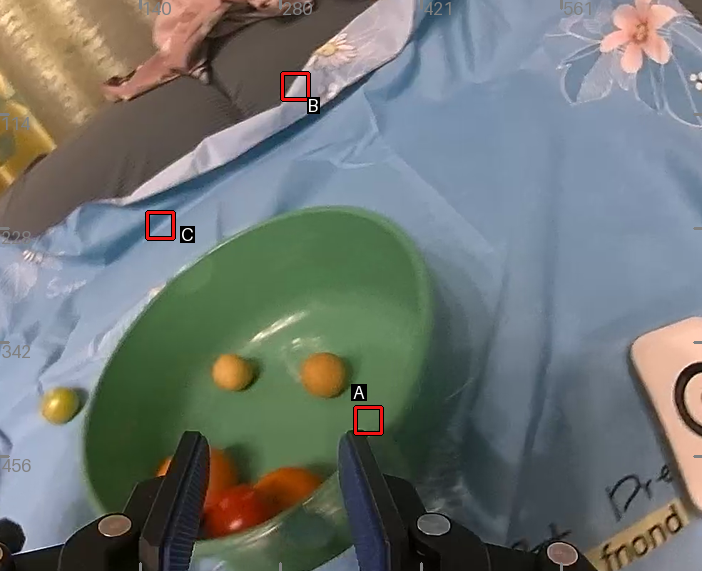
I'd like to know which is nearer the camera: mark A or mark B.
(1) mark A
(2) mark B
1
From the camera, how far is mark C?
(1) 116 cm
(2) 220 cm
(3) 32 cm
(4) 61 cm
4
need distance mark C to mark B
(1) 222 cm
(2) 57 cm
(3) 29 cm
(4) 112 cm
3
